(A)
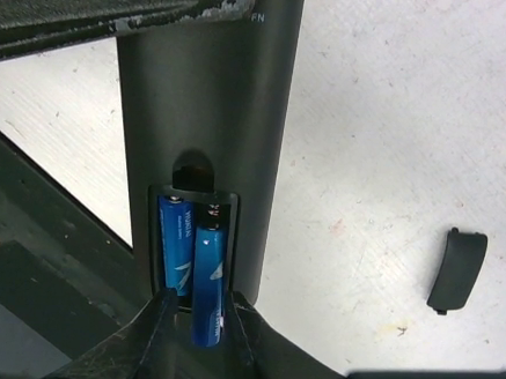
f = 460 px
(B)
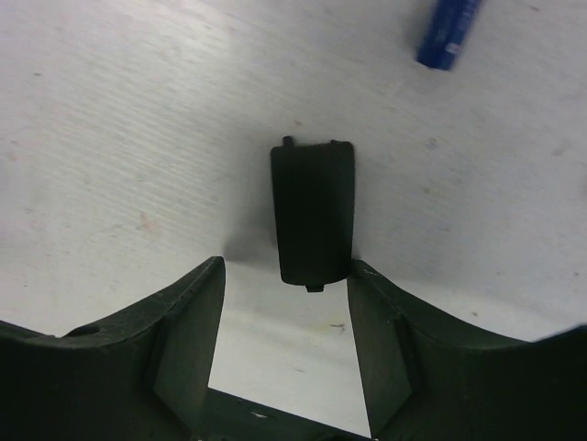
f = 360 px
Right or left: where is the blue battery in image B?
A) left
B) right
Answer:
B
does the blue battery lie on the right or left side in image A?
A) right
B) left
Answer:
B
